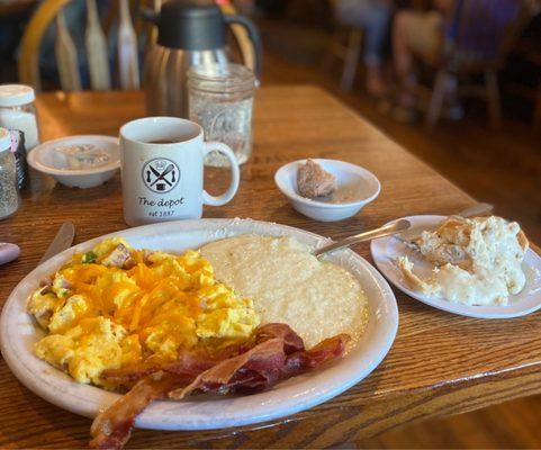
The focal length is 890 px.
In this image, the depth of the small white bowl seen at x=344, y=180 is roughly 92.7 centimeters.
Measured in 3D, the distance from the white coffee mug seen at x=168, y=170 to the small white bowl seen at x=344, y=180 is 21.0 centimeters.
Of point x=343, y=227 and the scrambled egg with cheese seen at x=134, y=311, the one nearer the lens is the scrambled egg with cheese seen at x=134, y=311.
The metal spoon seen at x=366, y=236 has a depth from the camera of 79.7 centimeters.
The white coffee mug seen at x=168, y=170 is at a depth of 80.2 centimeters.
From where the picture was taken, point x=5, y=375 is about 66.7 centimeters away.
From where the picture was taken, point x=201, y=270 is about 72.5 centimeters away.
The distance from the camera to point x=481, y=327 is 73.4 centimeters.
